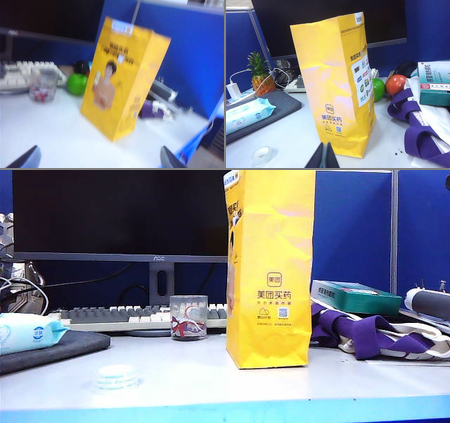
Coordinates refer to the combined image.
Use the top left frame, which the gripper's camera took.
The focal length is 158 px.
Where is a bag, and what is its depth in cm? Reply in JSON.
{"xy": [122, 77], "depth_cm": 37.4}
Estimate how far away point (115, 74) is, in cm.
38.5
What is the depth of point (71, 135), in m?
0.392
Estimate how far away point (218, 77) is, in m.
0.680
